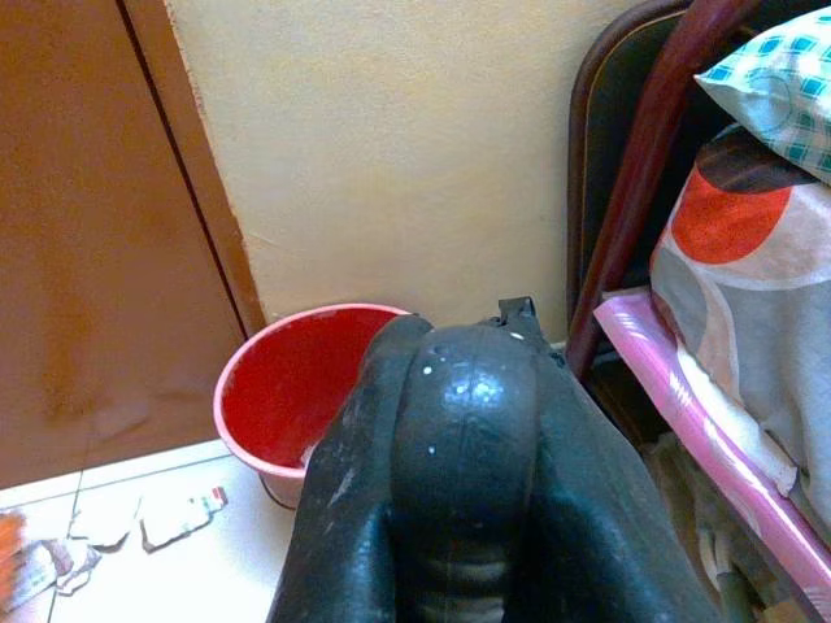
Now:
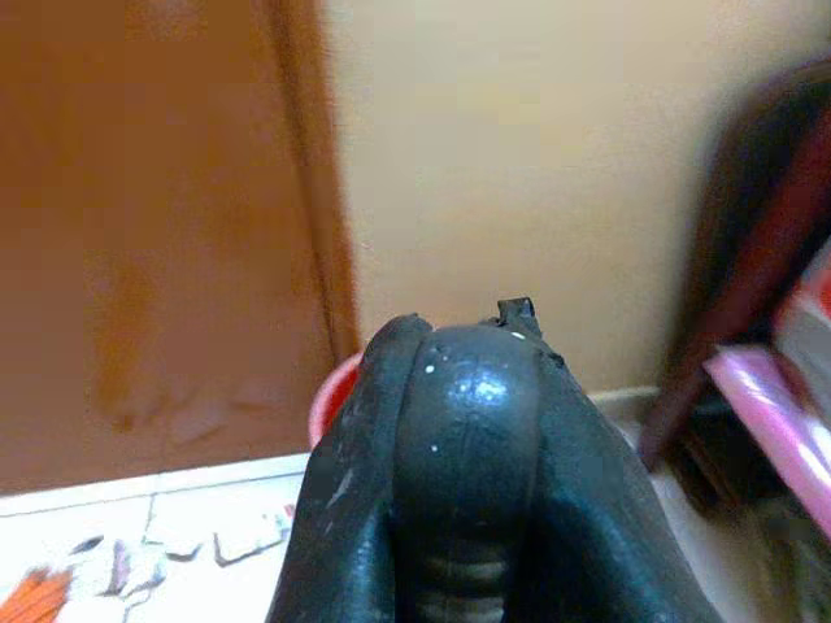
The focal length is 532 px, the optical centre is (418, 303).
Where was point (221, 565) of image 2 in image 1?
[148, 551]
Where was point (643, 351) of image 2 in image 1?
[549, 306]
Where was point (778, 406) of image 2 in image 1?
[653, 342]
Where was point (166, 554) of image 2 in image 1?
[92, 547]
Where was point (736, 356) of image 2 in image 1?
[619, 300]
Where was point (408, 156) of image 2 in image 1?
[279, 126]
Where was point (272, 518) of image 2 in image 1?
[199, 501]
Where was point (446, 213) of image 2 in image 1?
[328, 182]
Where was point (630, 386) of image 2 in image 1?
hidden
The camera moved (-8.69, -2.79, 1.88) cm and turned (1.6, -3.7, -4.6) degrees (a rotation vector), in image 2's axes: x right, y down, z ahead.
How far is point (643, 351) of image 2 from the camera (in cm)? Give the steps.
Same point in image 1: (549, 306)
Lens distortion: small
Without the rotation = (549, 306) rotated by (-1.6, 3.7, 4.6) degrees = (585, 333)
Parallax in x = 585 - 643 = -58 px
Pixels from centre = 585 - 418 = 167 px
Depth = (focal length · move right - pixels from centre · move ahead) / parallax = (532 · (-8.69) - 167 · 1.88) / (-58) = (-4623.08 - 313.96) / (-58) = -4937.04 / (-58) = 85.1 cm
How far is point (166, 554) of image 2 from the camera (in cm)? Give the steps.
Same point in image 1: (92, 547)
Lens distortion: small
Without the rotation = (92, 547) rotated by (-1.6, 3.7, 4.6) degrees = (116, 531)
Parallax in x = 116 - 166 = -50 px
Pixels from centre = 116 - 418 = -302 px
Depth = (focal length · move right - pixels from centre · move ahead) / parallax = (532 · (-8.69) - (-302) · 1.88) / (-50) = (-4623.08 - (-567.76)) / (-50) = -4055.32 / (-50) = 81.1 cm
